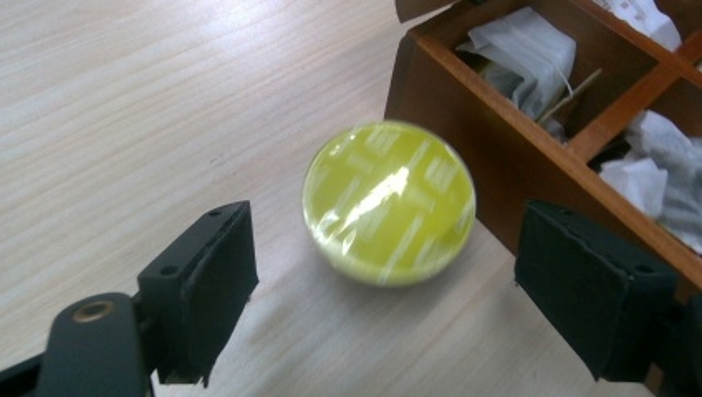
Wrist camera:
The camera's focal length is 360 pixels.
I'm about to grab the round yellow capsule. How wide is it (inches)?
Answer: Approximately 2.1 inches.
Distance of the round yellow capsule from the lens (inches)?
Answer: Looks like 4.2 inches.
